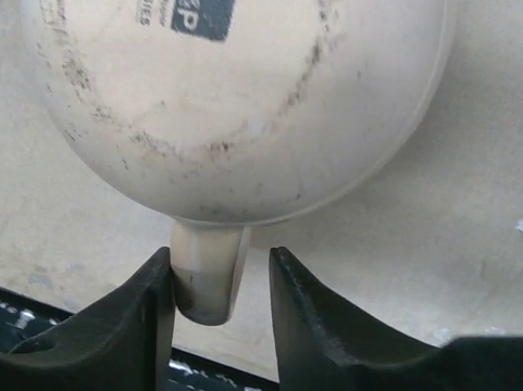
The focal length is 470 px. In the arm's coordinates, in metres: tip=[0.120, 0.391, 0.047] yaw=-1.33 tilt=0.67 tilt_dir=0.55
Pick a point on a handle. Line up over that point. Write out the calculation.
Handle: at (208, 247)
Going straight down, the gripper lands at: (223, 256)
Offset right in the image: about 0.002 m
Offset up in the image: about 0.013 m
Image right, in the arm's axes = (cos(yaw), sin(yaw)) = (cos(-1.33), sin(-1.33)) = (0.238, -0.971)
Image up, in the arm's axes = (-sin(yaw), cos(yaw)) = (0.971, 0.238)
Move = offset right * image right + offset up * image up = 0.002 * (0.238, -0.971) + 0.013 * (0.971, 0.238) = (0.013, 0.001) m
New position = tip + move = (0.120, 0.391) + (0.013, 0.001) = (0.133, 0.392) m
Length of the move = sqrt(0.013^2 + 0.001^2) = 0.013 m
Lined up before moving (within 0.02 m)? 0.013 < 0.02, so yes
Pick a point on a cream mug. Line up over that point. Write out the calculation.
Cream mug: at (240, 59)
Going straight down, the gripper lands at: (223, 256)
Offset right in the image: about 0.015 m
Offset up in the image: about 0.058 m
Image right, in the arm's axes = (cos(yaw), sin(yaw)) = (cos(-1.33), sin(-1.33)) = (0.238, -0.971)
Image up, in the arm's axes = (-sin(yaw), cos(yaw)) = (0.971, 0.238)
Move = offset right * image right + offset up * image up = 0.015 * (0.238, -0.971) + 0.058 * (0.971, 0.238) = (0.060, -0.001) m
New position = tip + move = (0.120, 0.391) + (0.060, -0.001) = (0.180, 0.390) m
Length of the move = sqrt(0.060^2 + (-0.001)^2) = 0.060 m
Lined up before moving (within 0.02 m)? 0.060 >= 0.02, so no
